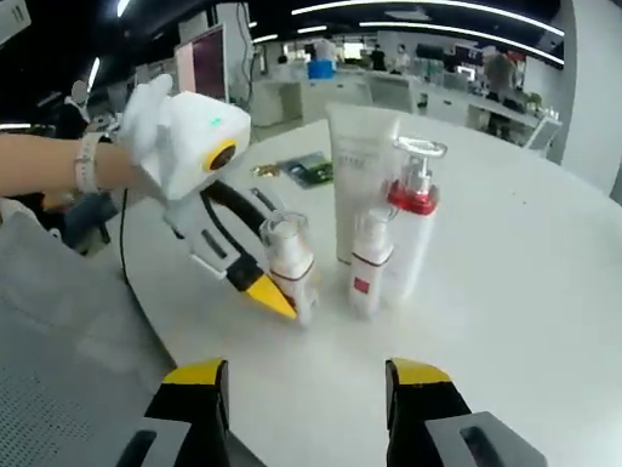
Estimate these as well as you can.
Question: depth of the small white bottle @ <372, 248>
Answer in mm. Return JSON.
Answer: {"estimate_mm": 188}

Question: Edge to edge, how wide is the small white bottle @ <372, 248>? Answer in mm. Return JSON.
Answer: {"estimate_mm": 27}

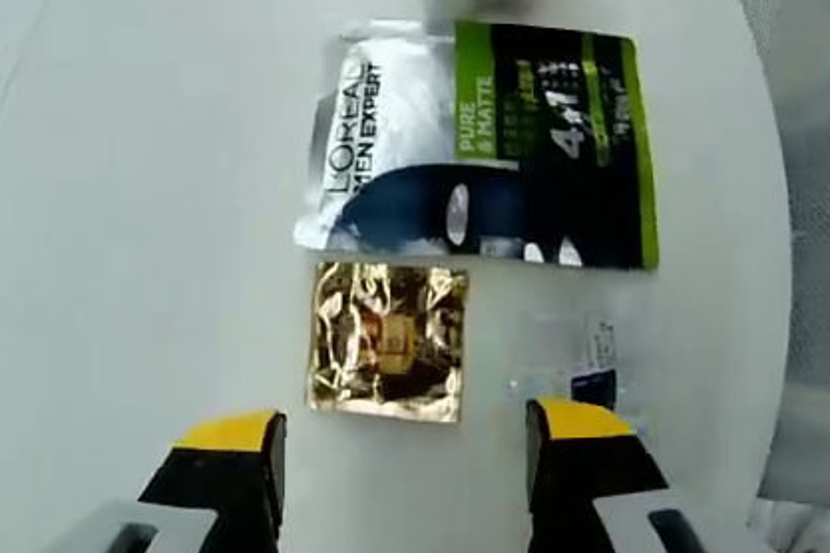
Question: depth of the gold foil sachet @ <385, 319>
Answer in mm. Return JSON.
Answer: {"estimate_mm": 167}

Question: Edge to edge, how wide is the gold foil sachet @ <385, 319>? Answer in mm. Return JSON.
Answer: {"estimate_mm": 62}

